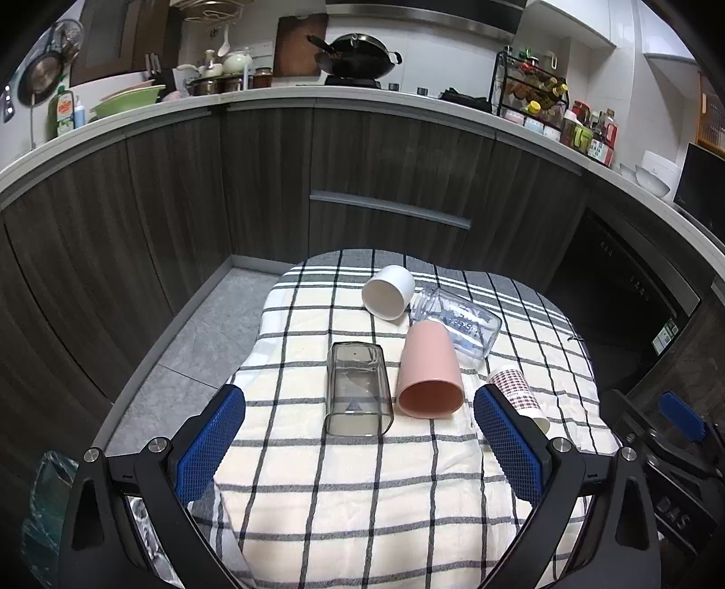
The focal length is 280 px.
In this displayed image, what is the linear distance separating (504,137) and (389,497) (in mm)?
965

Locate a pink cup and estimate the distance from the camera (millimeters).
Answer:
[431,374], 265 millimeters

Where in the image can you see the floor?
[181,363]

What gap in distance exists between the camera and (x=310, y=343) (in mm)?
368

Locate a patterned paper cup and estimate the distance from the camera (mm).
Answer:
(519,397), 260 mm

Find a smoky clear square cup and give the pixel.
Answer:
(358, 390)

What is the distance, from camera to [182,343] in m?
0.907

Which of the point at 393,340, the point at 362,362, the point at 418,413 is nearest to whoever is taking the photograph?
the point at 418,413

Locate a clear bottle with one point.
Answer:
[458, 326]

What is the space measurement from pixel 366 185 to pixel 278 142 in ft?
1.169

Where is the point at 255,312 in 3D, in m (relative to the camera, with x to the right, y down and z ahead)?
(-0.422, 0.019, 1.078)

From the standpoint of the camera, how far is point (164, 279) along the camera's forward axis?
0.775 meters

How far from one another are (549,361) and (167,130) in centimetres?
111.1

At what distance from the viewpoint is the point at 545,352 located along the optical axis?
1.305ft

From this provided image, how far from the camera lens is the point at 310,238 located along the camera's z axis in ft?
3.537

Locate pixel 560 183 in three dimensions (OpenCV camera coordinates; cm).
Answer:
(70.3, -43.5, 71.3)

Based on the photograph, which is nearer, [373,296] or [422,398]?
[422,398]

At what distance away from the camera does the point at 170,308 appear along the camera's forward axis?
0.839 m

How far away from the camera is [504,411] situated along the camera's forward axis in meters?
0.085

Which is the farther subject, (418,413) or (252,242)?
(252,242)

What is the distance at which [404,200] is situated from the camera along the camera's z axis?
2.985 ft

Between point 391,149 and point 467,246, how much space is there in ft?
1.473

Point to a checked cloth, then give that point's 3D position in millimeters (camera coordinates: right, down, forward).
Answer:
(345,490), at (-14, 178, 230)
